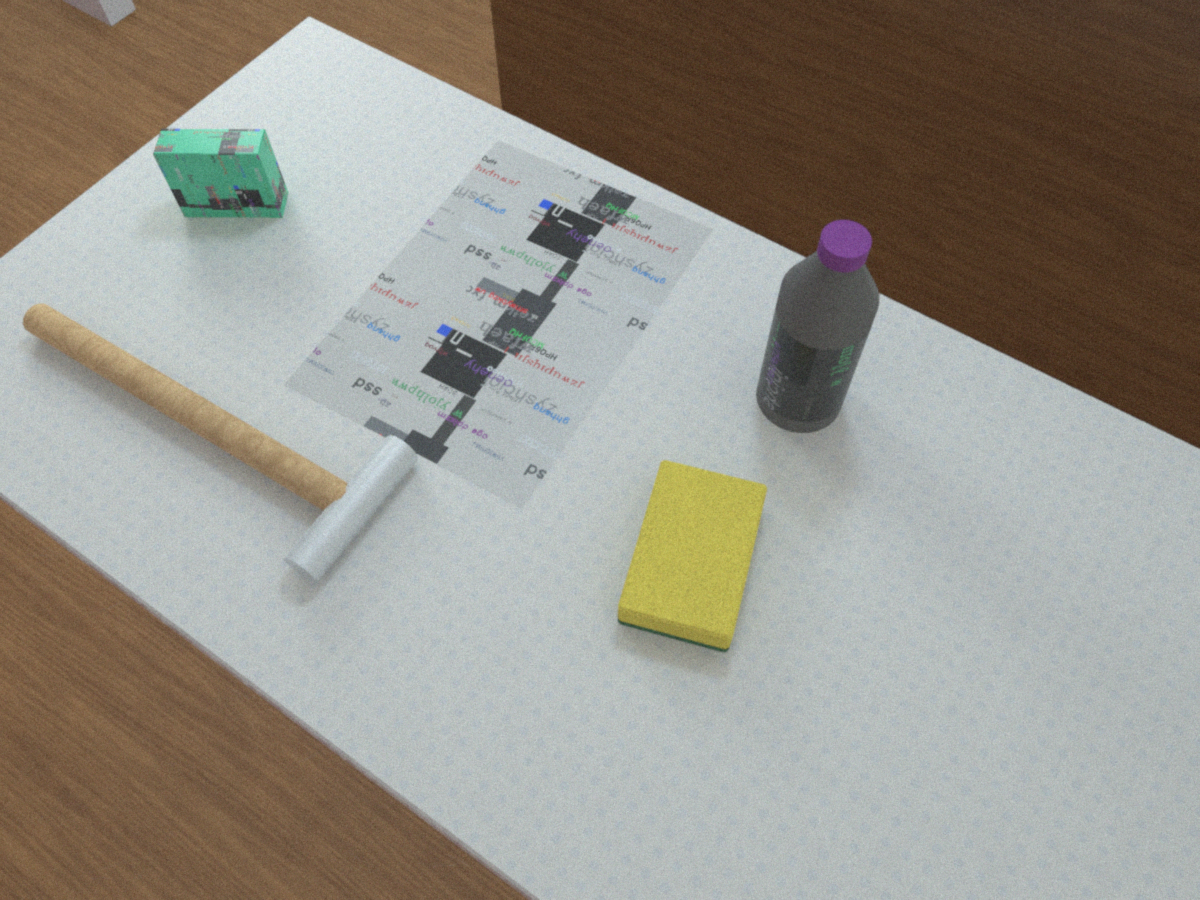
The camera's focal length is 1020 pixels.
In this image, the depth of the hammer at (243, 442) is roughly 0.706 metres.
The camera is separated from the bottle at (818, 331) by 0.636 metres.
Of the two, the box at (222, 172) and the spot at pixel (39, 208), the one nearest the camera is the box at (222, 172).
